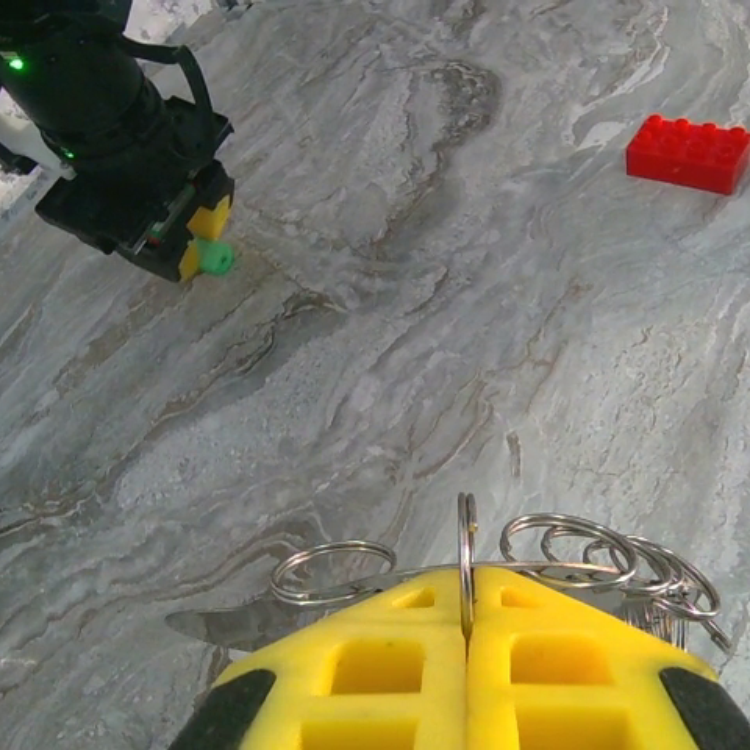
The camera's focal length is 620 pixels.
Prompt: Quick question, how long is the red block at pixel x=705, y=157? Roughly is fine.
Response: That's around 7 cm.

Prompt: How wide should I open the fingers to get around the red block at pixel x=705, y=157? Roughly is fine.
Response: Around 4 cm, I'd say.

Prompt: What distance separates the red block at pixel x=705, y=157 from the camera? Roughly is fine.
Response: That's 34 cm.

